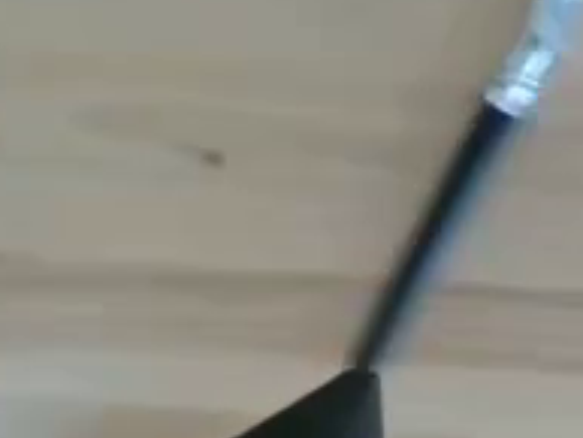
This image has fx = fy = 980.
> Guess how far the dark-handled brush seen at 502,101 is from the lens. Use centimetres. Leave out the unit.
19.1
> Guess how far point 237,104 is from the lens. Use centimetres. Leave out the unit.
21.8
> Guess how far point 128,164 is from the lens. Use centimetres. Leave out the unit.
23.7
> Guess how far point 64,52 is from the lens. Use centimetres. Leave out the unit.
22.7
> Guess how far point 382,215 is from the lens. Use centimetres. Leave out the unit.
22.0
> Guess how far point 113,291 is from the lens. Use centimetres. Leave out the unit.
25.9
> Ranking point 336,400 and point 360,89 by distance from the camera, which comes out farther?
point 360,89
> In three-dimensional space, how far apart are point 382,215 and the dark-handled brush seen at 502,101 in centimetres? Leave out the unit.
4.2
